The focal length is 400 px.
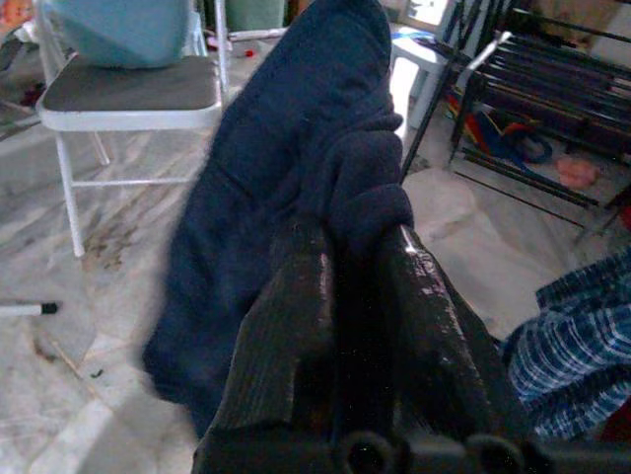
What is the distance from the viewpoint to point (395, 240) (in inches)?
3.14

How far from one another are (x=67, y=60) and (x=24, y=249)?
489mm

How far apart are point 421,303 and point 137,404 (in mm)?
874

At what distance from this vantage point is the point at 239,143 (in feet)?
0.352

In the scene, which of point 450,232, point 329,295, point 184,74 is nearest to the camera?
point 329,295

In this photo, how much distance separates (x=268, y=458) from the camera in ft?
0.180

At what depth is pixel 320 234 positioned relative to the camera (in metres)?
0.082

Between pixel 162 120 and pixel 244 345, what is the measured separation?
0.880 m

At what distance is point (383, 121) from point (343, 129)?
13 millimetres

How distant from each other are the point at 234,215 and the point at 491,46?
0.946 meters

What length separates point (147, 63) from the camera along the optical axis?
95.6 centimetres

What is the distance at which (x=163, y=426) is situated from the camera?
0.761m

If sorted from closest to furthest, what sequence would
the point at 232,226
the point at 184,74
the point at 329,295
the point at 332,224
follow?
the point at 329,295 → the point at 332,224 → the point at 232,226 → the point at 184,74

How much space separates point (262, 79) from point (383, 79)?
33 millimetres

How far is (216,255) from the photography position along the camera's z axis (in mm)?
113

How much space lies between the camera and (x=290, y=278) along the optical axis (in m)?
0.068

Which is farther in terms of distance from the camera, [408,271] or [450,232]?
[450,232]

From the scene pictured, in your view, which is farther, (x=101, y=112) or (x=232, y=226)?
(x=101, y=112)

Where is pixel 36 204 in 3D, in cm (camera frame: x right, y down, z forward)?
(-79.5, -8.1, 113.0)

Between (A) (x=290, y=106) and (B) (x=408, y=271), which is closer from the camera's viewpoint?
(B) (x=408, y=271)

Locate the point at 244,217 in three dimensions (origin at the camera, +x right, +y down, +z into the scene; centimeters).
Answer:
(-2.0, -0.4, 11.1)

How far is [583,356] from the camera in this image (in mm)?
379

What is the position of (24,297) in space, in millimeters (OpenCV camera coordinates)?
(-676, 149, 918)
